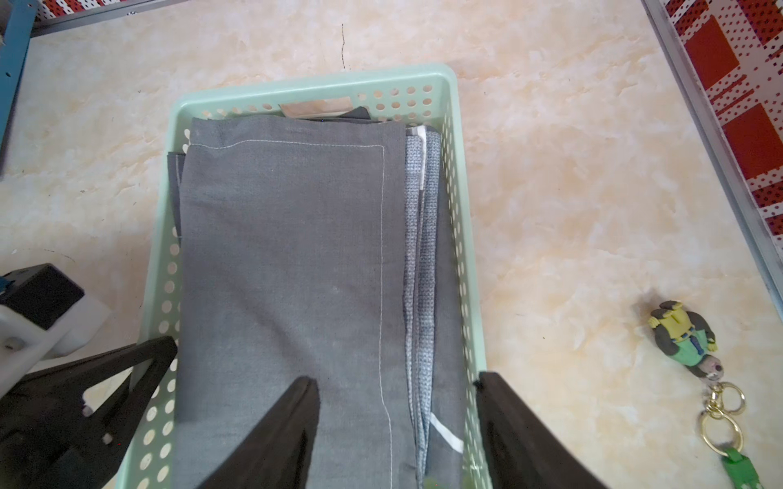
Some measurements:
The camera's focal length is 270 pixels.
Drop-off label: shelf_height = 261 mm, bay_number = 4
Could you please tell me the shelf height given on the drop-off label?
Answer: 261 mm
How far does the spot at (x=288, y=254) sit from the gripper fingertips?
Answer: 157 mm
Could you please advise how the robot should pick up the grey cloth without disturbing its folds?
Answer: Grip all layers gently, lift slowly
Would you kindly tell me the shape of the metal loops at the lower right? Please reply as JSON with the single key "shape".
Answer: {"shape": "round ring"}
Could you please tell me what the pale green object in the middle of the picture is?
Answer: A plastic basket
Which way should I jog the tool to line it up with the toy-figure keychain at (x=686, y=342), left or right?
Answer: Right
